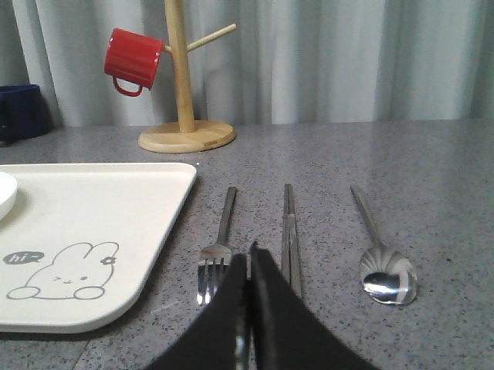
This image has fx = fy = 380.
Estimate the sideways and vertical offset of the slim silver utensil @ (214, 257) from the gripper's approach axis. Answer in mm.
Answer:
Left 25 millimetres, then down 80 millimetres
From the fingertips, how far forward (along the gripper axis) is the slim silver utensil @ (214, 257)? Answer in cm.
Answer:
13.8 centimetres
